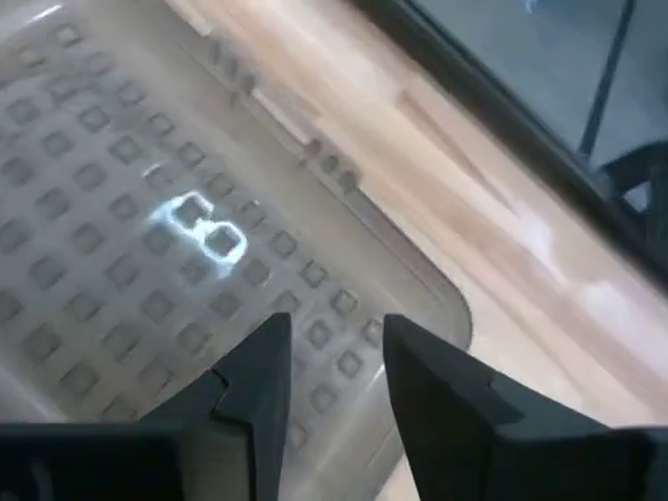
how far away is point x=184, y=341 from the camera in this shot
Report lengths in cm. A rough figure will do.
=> roughly 16 cm
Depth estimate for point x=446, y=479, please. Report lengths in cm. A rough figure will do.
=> roughly 7 cm
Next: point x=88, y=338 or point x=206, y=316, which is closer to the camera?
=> point x=88, y=338
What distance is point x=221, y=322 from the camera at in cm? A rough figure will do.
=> roughly 17 cm
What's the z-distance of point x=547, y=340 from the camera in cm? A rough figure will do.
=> roughly 26 cm
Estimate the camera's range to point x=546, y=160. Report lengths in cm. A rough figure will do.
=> roughly 30 cm
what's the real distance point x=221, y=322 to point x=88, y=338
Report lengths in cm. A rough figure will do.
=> roughly 5 cm
